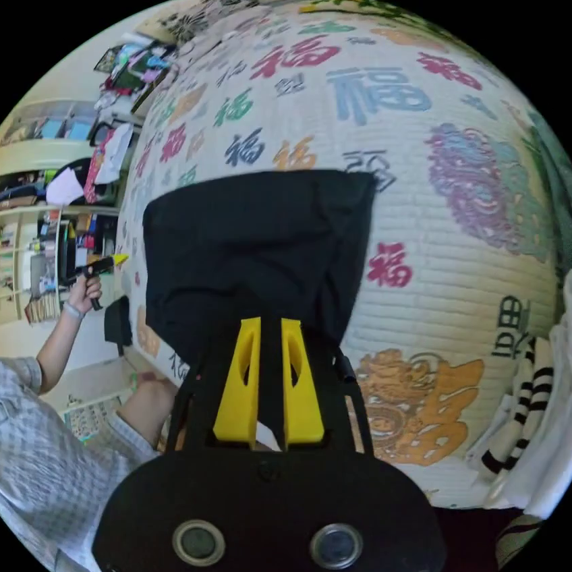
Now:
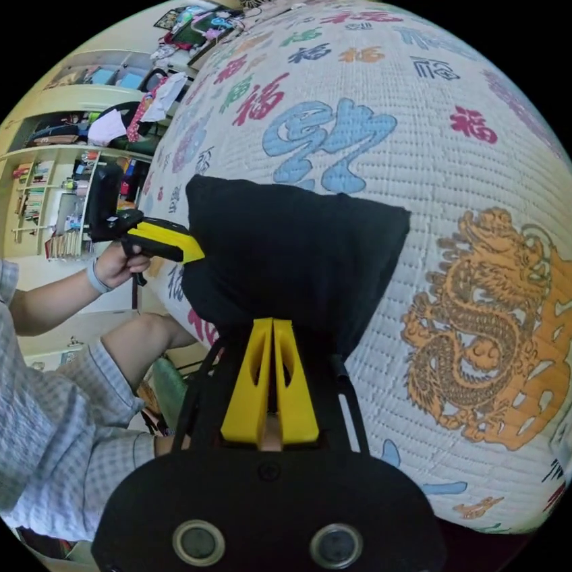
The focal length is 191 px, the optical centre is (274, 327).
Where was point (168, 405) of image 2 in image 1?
hidden
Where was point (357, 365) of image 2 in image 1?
hidden
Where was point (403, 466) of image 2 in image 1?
hidden
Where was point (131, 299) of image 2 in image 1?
[116, 351]
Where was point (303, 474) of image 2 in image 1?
on the gripper
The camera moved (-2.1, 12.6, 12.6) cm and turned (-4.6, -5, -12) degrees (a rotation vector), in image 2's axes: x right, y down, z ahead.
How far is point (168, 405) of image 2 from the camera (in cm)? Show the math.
Match in image 1: hidden, so can't triangulate
Depth ≈ 53.9 cm
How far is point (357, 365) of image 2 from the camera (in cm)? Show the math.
Match in image 1: hidden, so can't triangulate
Depth ≈ 15.4 cm
